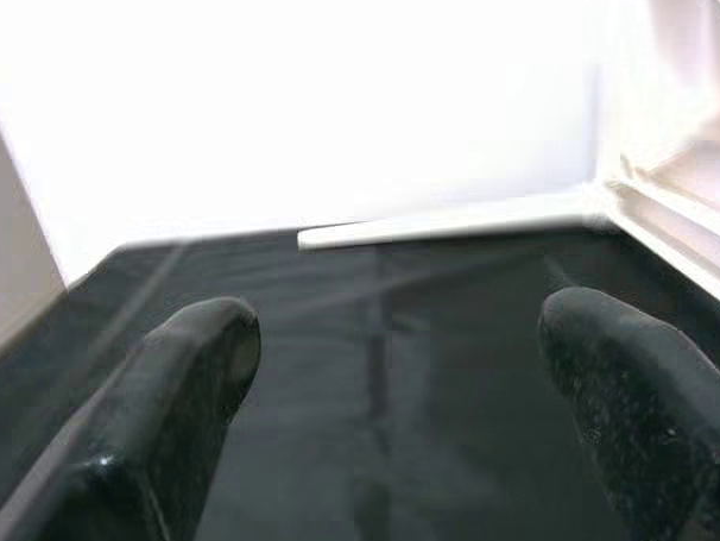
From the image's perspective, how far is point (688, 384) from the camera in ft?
0.20

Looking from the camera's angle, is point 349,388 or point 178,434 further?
point 349,388

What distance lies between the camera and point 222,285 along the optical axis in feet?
2.04

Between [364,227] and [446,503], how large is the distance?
0.45 meters

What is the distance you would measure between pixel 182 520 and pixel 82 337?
53.9cm

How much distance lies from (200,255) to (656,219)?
596 millimetres

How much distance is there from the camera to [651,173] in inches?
20.88

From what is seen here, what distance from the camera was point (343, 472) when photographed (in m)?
0.31

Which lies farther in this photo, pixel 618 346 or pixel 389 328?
pixel 389 328

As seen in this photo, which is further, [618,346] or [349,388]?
[349,388]

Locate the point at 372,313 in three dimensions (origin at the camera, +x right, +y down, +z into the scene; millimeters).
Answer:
(13, 43, 492)

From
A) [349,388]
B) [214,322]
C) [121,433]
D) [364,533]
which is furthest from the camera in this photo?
[349,388]

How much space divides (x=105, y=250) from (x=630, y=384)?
827 millimetres

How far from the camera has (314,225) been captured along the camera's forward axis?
719 millimetres

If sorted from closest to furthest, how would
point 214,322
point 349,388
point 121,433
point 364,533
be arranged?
1. point 121,433
2. point 214,322
3. point 364,533
4. point 349,388

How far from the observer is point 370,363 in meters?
0.42

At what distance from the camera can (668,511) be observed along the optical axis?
6.3 cm

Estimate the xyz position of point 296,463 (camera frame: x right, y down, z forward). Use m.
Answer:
(-0.042, 0.129, 0.323)

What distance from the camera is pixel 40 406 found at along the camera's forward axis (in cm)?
41.8

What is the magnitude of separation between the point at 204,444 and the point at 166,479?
0.038ft

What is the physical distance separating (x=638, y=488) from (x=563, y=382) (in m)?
0.02

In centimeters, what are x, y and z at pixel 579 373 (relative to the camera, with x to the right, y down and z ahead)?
(3.8, 1.8, 8.5)

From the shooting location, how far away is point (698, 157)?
17.69 inches
